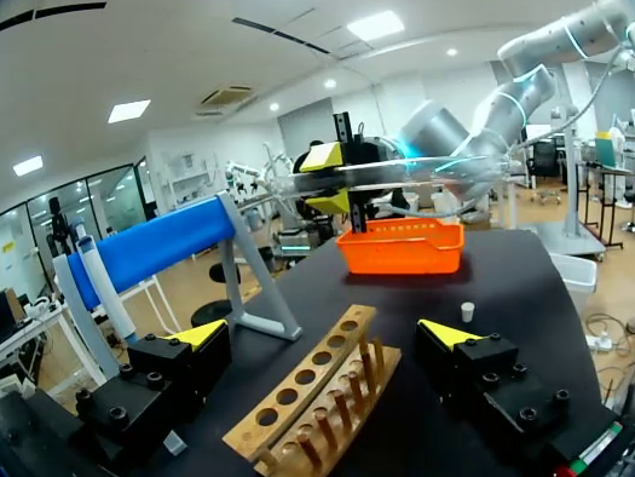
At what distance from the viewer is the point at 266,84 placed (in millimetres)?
3705

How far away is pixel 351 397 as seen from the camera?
0.27 m

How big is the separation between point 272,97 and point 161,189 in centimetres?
266.9

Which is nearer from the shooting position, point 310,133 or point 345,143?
point 345,143

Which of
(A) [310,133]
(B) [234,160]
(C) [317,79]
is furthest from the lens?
(A) [310,133]

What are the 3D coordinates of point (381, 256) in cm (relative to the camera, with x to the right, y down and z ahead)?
(14.2, 4.0, 55.9)

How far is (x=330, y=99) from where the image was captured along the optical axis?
17.493ft

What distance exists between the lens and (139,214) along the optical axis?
473.6 cm

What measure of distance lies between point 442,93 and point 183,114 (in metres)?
4.91

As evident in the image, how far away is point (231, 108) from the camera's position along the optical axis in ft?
14.35

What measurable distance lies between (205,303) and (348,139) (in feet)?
8.53

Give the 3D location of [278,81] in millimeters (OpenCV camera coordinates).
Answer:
(-662, -2631, 3716)

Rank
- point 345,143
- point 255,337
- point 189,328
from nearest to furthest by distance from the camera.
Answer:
point 345,143 → point 255,337 → point 189,328

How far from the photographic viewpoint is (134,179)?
15.160ft

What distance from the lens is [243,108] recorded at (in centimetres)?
431.0

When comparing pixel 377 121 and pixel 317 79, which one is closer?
pixel 317 79

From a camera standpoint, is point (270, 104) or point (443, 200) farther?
point (270, 104)

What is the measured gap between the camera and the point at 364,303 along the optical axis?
0.49 meters

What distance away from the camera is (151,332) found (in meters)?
1.99

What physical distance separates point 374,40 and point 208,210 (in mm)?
3715

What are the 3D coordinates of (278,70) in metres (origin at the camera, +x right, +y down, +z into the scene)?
(-0.595, -2.523, 3.254)

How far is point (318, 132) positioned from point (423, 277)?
5910mm

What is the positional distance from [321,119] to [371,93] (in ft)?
4.56
